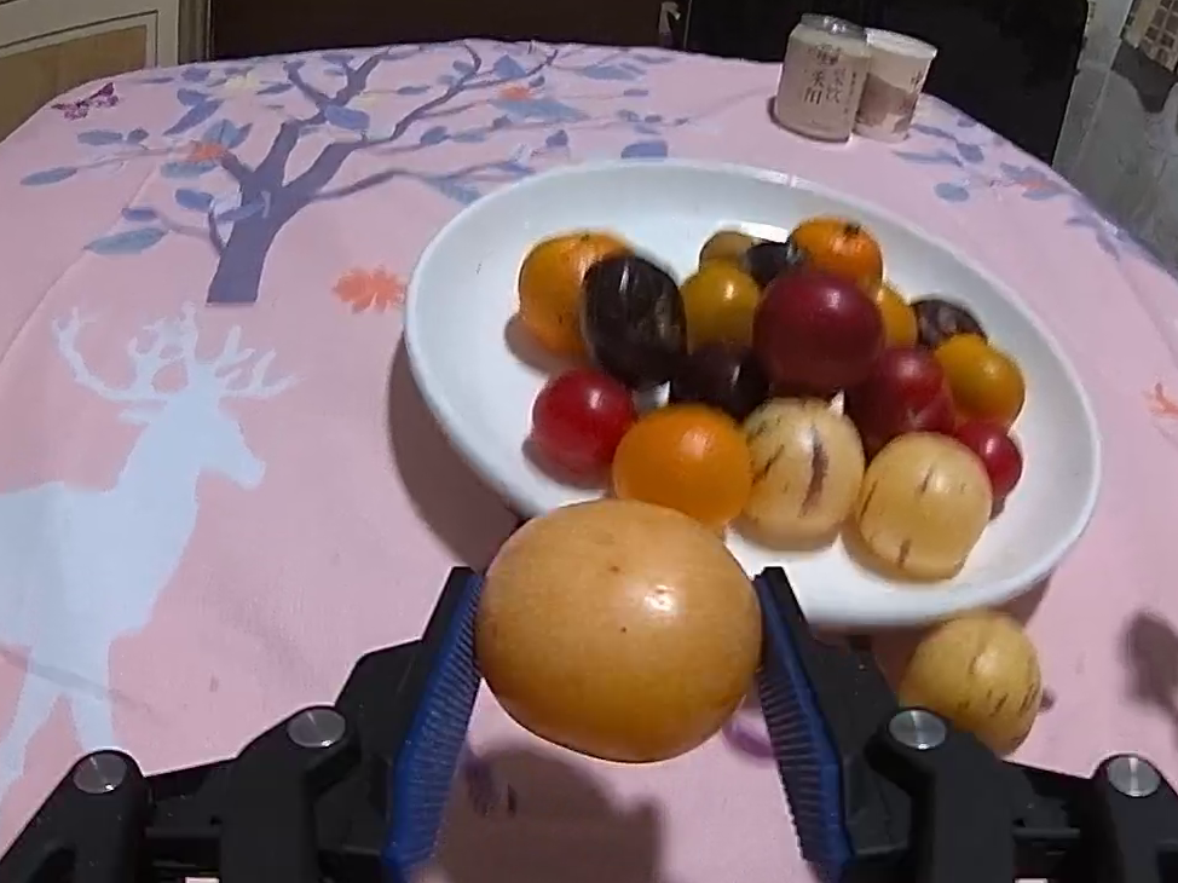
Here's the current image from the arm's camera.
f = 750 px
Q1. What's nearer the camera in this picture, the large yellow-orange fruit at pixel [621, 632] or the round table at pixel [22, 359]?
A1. the large yellow-orange fruit

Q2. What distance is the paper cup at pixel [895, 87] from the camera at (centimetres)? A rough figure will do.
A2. 53 cm

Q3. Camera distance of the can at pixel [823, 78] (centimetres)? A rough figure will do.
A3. 51 cm

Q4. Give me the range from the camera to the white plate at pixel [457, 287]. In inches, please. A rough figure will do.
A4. 10 in

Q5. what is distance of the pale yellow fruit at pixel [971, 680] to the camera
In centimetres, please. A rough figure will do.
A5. 15 cm

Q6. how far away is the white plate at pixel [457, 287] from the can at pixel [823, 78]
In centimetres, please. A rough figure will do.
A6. 38 cm

